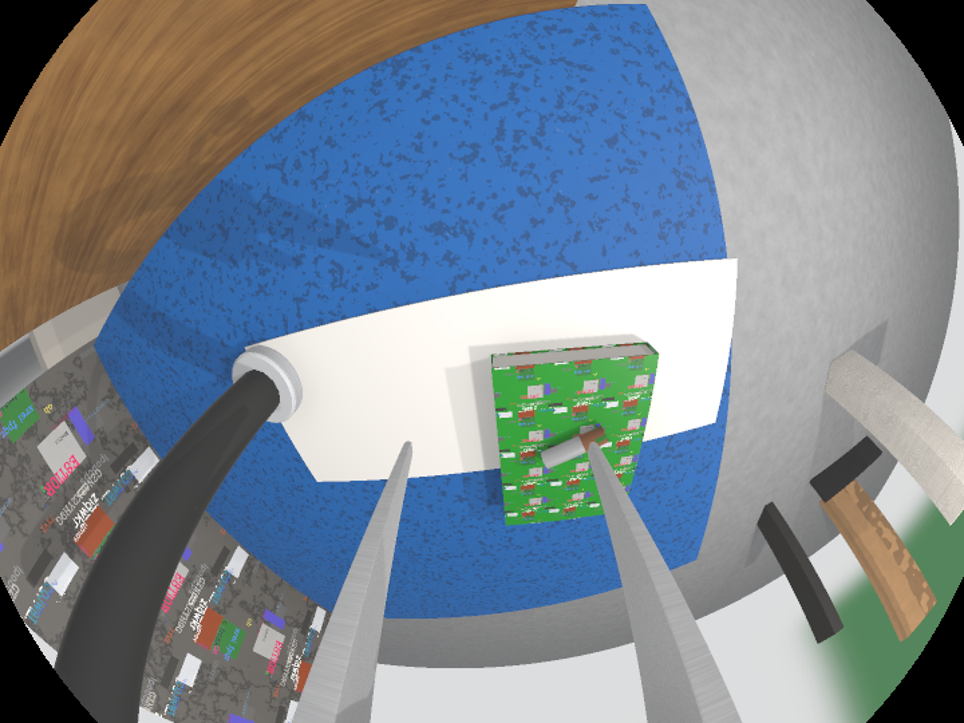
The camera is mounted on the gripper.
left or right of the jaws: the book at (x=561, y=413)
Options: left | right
right
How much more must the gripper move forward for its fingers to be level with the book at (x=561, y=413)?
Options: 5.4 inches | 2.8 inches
5.4 inches
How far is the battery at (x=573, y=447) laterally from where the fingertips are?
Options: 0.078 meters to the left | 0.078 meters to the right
0.078 meters to the right
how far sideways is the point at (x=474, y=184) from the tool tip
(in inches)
0.6 inches to the left
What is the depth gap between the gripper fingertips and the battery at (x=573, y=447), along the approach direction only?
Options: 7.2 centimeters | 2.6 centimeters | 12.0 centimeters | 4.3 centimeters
12.0 centimeters
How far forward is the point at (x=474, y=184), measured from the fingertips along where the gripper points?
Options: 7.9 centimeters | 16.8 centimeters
16.8 centimeters
